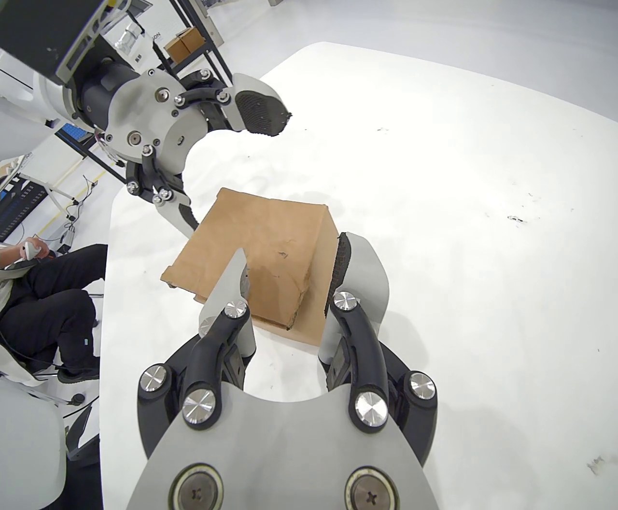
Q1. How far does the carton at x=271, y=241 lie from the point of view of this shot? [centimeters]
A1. 13.8 cm.

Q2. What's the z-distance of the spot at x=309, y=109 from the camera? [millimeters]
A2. 366 mm.

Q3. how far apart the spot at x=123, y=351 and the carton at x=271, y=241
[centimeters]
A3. 26.6 cm.

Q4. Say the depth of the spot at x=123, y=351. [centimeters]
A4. 27.8 cm.

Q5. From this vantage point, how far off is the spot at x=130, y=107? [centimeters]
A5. 16.8 cm.

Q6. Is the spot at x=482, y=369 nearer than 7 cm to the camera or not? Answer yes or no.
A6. No.

